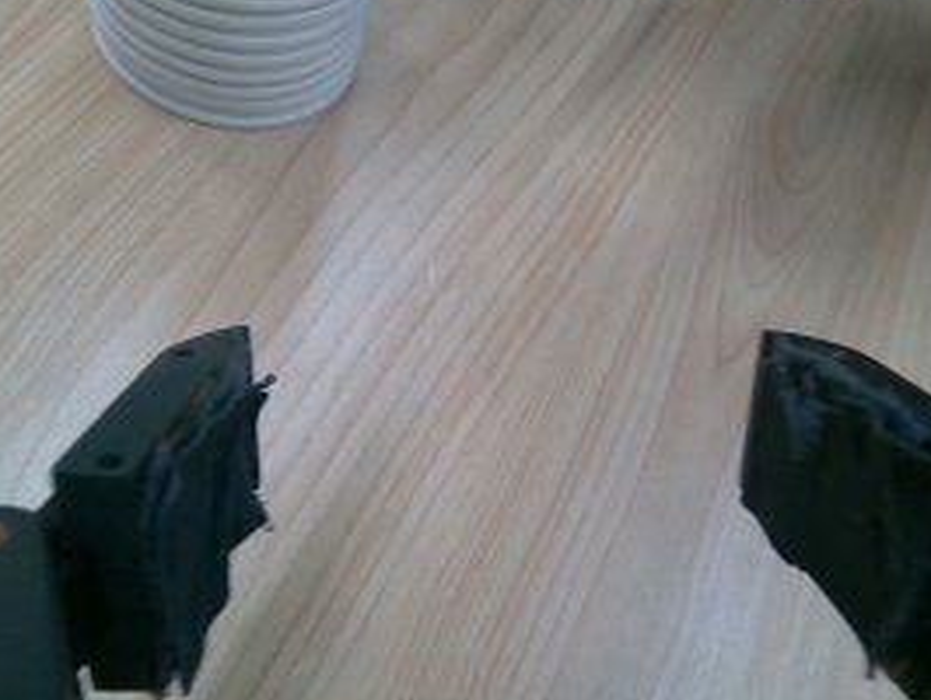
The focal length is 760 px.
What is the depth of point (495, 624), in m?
0.161
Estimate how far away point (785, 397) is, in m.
0.095
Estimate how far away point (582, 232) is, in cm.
21.4
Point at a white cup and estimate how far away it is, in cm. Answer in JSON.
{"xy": [229, 26], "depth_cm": 17.1}
